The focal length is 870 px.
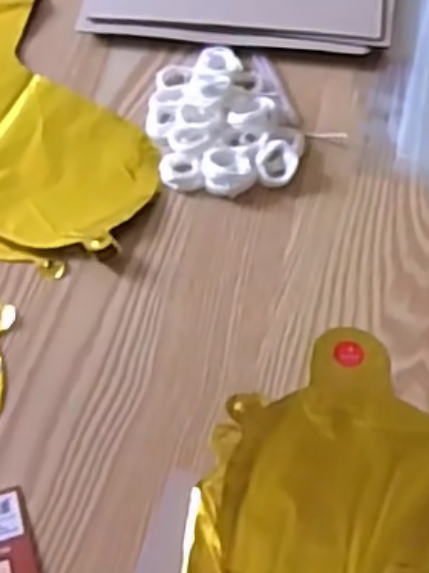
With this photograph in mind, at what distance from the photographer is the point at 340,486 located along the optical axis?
1.376ft

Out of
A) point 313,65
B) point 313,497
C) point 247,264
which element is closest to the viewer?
point 313,497

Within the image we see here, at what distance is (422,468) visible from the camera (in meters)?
0.42

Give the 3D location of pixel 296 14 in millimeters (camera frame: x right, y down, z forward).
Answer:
(55, -186, 597)

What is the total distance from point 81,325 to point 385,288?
0.17 m

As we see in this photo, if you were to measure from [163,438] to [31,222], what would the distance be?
0.514ft

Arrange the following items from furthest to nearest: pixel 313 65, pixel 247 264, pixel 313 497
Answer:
pixel 313 65 > pixel 247 264 > pixel 313 497

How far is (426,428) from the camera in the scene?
1.425ft

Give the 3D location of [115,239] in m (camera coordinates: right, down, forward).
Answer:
(-0.056, -0.026, 0.489)

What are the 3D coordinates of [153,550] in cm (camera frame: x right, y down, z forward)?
(-2.8, 12.2, 40.3)

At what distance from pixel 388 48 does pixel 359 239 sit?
0.498ft

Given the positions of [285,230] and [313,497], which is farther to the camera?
[285,230]

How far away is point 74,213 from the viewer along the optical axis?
507 mm

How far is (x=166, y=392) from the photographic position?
0.45 m

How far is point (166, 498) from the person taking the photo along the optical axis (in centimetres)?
41.7

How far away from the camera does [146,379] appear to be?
0.45 meters

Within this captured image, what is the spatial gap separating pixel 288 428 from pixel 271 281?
3.51 inches

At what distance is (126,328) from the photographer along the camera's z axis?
1.538ft

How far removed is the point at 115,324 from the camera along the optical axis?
18.54 inches

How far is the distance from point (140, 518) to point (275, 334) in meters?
0.12

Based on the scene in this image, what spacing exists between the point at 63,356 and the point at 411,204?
218 mm

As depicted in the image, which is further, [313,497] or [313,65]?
[313,65]

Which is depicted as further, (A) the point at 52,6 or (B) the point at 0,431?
(A) the point at 52,6
